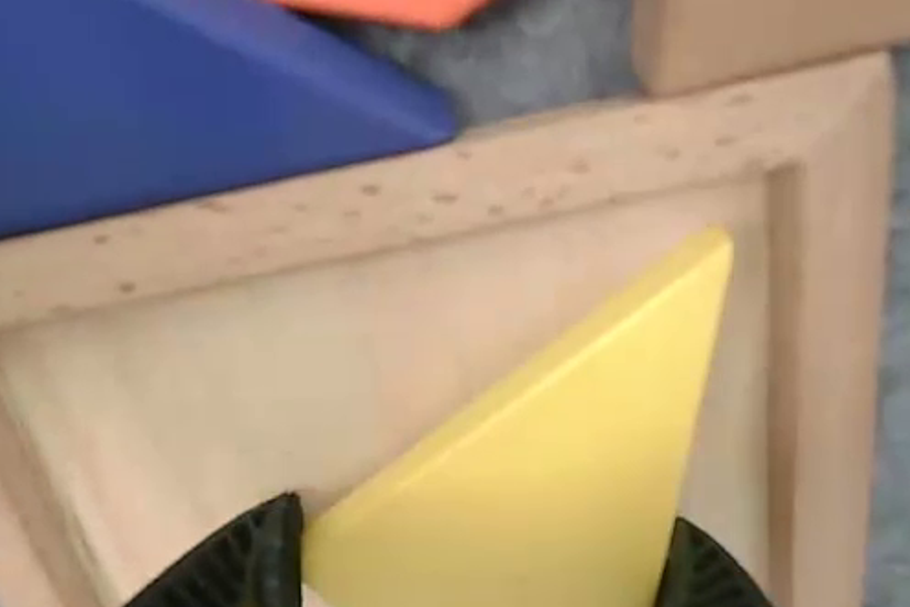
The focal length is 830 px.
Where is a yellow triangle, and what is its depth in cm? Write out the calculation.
Position in the image: (494, 560)
Endpoints: (386, 467), (670, 528)
Size in pixels = sqrt((670 - 386)^2 + (528 - 467)^2) = 290 px
Actual size: about 3.9 cm
Distance from the camera = focal length * actual size / size in pixels = 830 * 3.9 / 290 = 11.2 cm
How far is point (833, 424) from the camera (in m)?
0.117
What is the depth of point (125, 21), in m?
0.095
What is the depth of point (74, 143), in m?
0.103
